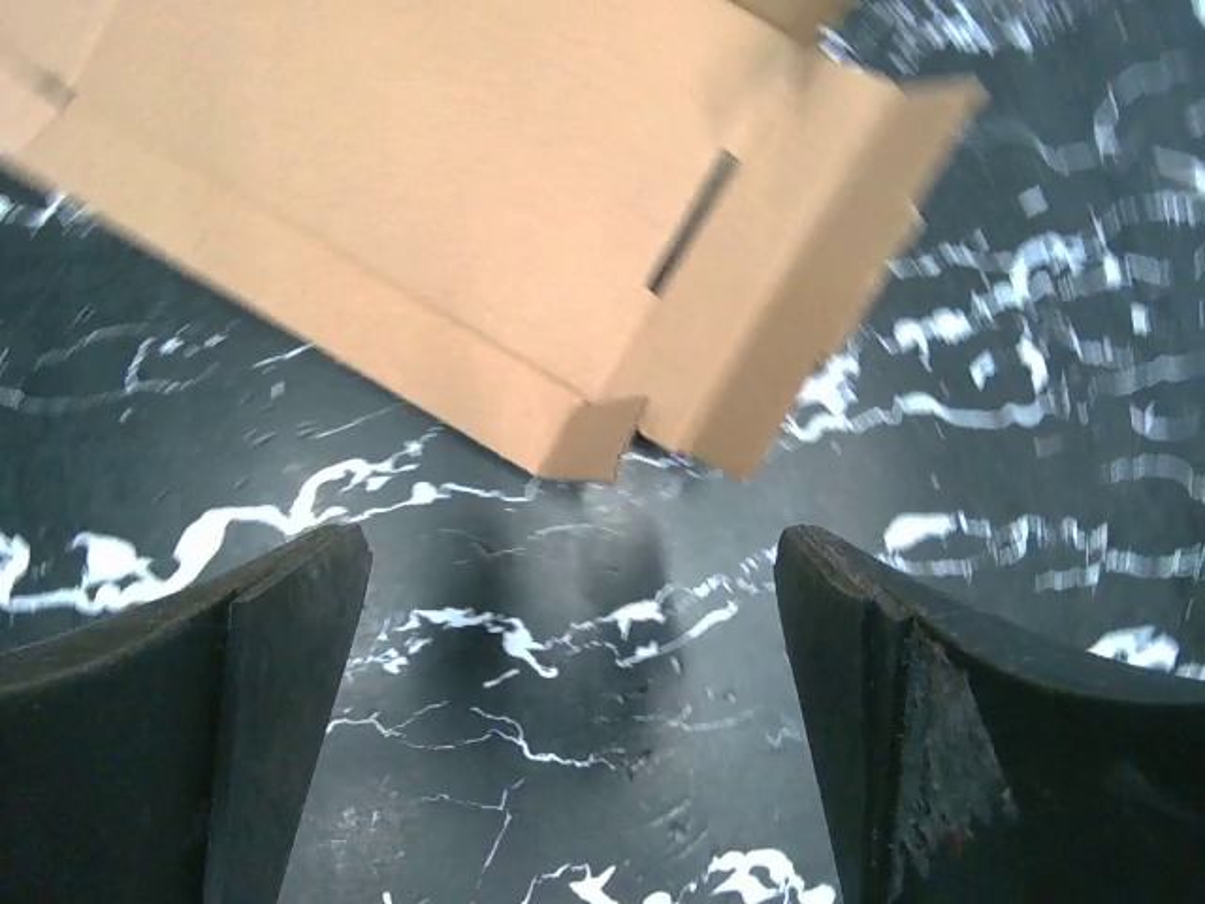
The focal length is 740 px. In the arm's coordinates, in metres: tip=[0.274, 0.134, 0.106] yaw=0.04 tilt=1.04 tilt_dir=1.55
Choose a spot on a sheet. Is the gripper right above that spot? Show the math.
Sheet: at (567, 226)
Going straight down, the gripper lands at: (543, 555)
Offset right in the image: about 0.007 m
Offset up in the image: about 0.104 m
Image right, in the arm's axes = (cos(yaw), sin(yaw)) = (cos(0.04), sin(0.04)) = (0.999, 0.040)
Image up, in the arm's axes = (-sin(yaw), cos(yaw)) = (-0.040, 0.999)
Move = offset right * image right + offset up * image up = 0.007 * (0.999, 0.040) + 0.104 * (-0.040, 0.999) = (0.003, 0.104) m
Goal = tip + move = (0.274, 0.134) + (0.003, 0.104) = (0.277, 0.238) m
Length of the move = sqrt(0.003^2 + 0.104^2) = 0.104 m
Lined up (within 0.02 m)? 0.104 >= 0.02, so no
